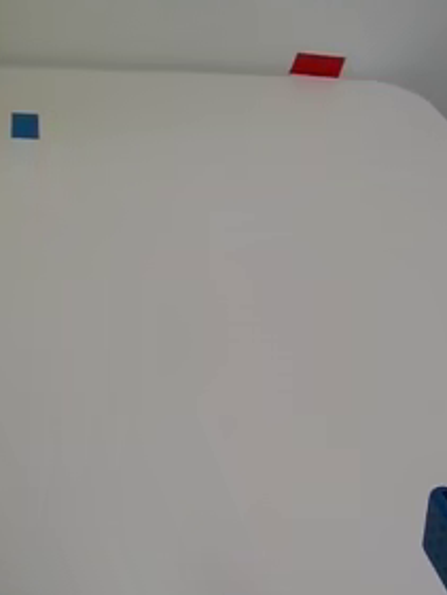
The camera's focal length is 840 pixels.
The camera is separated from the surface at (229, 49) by 67 centimetres.
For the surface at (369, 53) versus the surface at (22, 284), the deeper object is the surface at (369, 53).
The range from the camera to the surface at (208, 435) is 36 centimetres.
